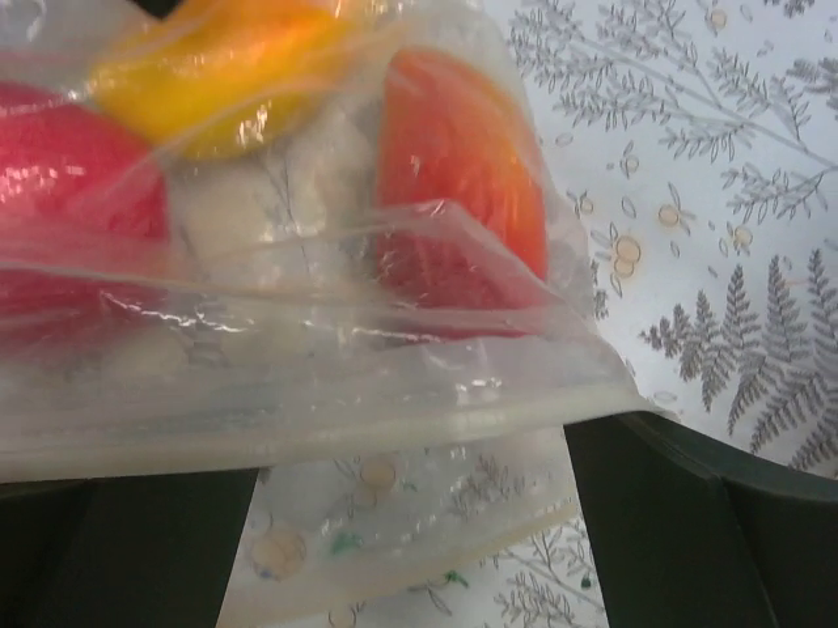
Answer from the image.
Prompt: Want the orange pepper at pixel column 216, row 79 farther from the image centre? Push it from which side, right or left?
Response: Right

Prompt: Which side of the orange pepper at pixel column 216, row 79 is its far side from the gripper, right or left, as the camera sees it?
Response: Left

Prompt: To centre the bag at pixel column 292, row 242 in the shot, which way should the camera pan, right or left?
Response: Left

